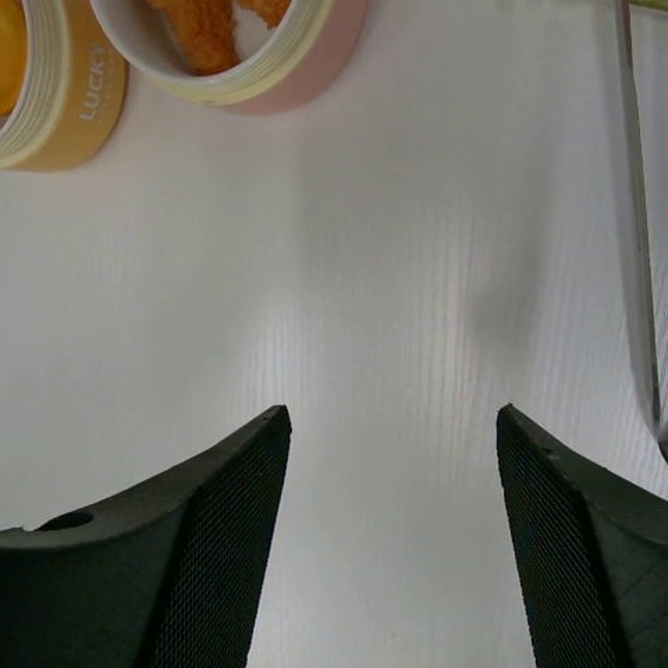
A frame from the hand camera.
Determine the left-right offset of the yellow bowl at pixel <56, 105> from the fingertips.
A) right by 0.162 m
B) left by 0.162 m
B

How far does the hand have to reach forward to get level with the yellow bowl at pixel <56, 105>?
A) 0.287 m
B) 0.172 m
C) 0.795 m
D) 0.478 m
B

